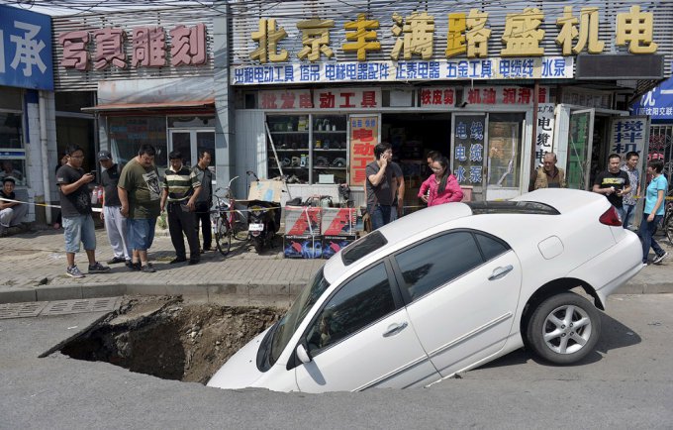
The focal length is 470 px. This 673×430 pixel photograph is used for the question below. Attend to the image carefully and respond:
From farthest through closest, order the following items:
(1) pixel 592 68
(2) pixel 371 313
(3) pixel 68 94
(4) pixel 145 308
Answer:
(3) pixel 68 94
(1) pixel 592 68
(4) pixel 145 308
(2) pixel 371 313

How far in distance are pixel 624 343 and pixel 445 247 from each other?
89.3 inches

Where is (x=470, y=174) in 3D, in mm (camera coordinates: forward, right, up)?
(10172, 2915, 871)

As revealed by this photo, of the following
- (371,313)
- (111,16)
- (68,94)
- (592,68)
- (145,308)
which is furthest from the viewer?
(68,94)

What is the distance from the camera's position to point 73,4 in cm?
1015

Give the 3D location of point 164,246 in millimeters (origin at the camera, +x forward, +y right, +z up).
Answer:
(9281, -3405, -618)

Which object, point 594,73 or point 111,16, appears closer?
point 594,73

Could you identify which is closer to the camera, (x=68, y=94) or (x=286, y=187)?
(x=286, y=187)

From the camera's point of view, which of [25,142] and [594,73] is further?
[25,142]

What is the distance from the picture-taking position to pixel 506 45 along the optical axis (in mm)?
9133

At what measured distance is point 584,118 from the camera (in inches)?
362

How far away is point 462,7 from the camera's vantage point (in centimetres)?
925

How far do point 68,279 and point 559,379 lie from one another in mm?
6475

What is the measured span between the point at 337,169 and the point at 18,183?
737cm

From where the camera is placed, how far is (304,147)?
10.6 metres

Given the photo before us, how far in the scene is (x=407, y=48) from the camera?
30.7 ft

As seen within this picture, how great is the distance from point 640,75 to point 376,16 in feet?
16.9

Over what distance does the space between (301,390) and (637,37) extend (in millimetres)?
9217

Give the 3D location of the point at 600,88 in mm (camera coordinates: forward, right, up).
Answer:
(10016, 5644, 2700)

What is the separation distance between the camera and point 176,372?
539cm

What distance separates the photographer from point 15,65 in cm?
1038

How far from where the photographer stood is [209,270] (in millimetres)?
7309

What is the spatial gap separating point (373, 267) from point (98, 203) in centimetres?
831
